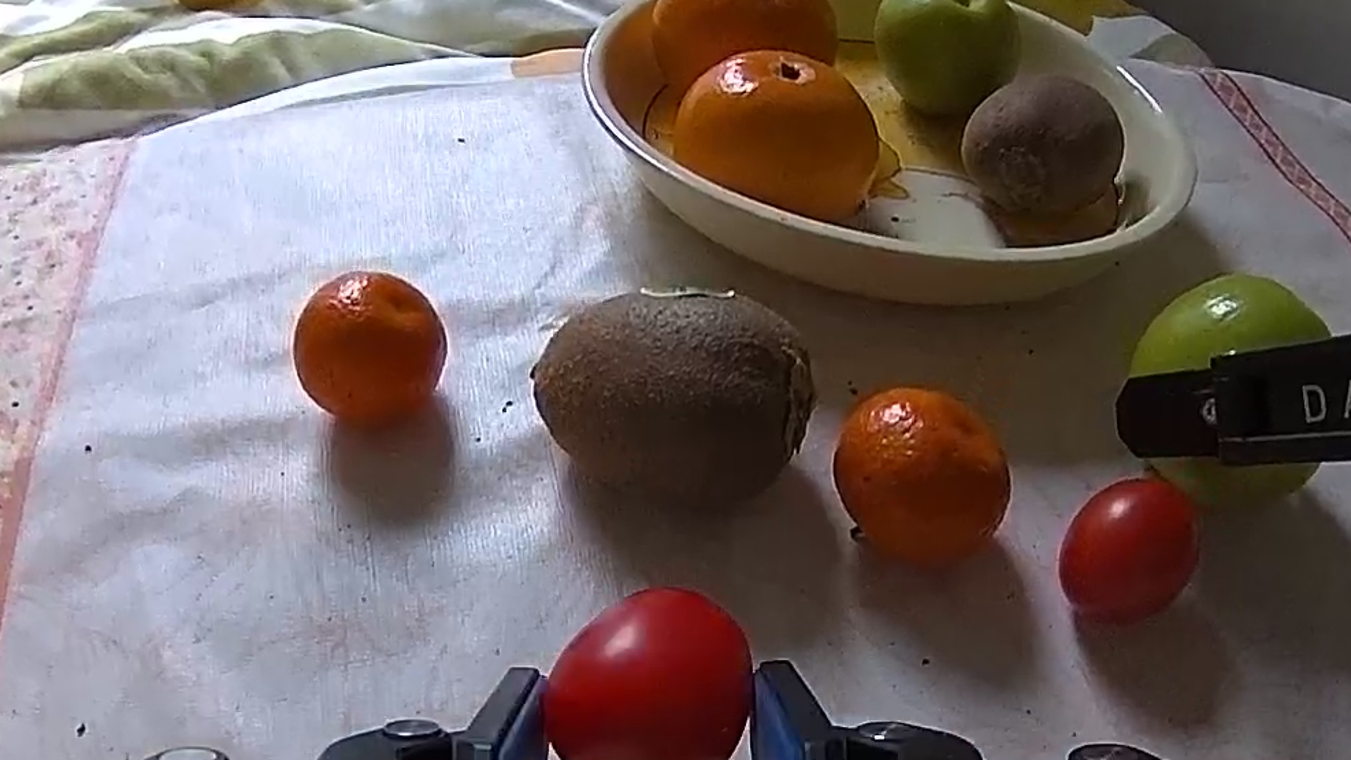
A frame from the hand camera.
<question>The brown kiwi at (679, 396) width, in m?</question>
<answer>0.061 m</answer>
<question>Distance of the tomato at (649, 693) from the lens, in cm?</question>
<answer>13.4 cm</answer>
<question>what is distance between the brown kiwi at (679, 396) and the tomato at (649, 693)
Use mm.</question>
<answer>87 mm</answer>
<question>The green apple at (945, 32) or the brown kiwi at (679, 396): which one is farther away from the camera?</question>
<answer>The green apple</answer>
